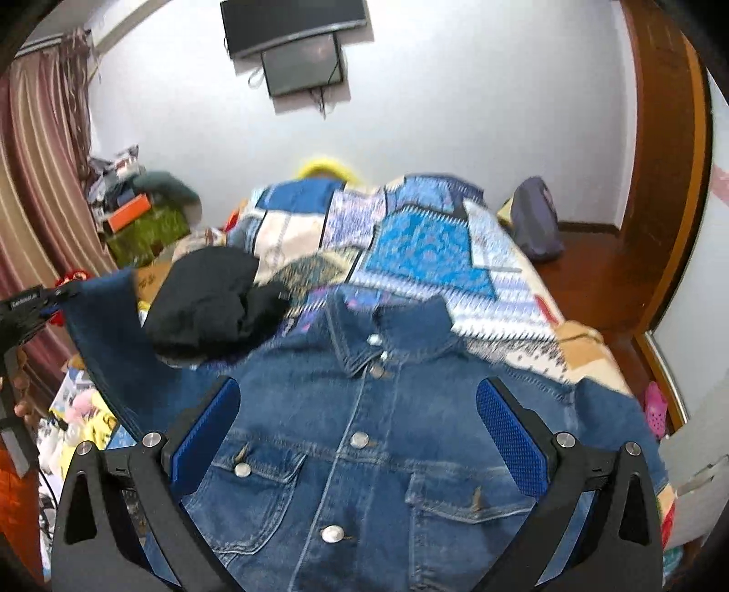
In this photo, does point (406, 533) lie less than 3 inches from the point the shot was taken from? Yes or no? no
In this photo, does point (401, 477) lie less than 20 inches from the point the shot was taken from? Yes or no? yes
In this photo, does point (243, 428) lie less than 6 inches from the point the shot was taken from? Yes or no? no
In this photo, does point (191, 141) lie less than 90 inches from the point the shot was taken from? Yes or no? yes
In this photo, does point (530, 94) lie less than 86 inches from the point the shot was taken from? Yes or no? yes
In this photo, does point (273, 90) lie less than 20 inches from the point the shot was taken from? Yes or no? no
